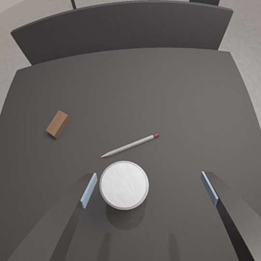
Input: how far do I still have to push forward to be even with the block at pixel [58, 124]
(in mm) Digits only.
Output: 225
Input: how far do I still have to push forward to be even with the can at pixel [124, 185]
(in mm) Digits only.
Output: 66
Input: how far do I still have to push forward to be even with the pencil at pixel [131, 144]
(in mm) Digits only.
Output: 202
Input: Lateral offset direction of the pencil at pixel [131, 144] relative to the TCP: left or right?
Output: left
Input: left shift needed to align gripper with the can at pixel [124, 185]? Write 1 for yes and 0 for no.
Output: 1
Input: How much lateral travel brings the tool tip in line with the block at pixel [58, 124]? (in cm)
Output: 22.2 to the left
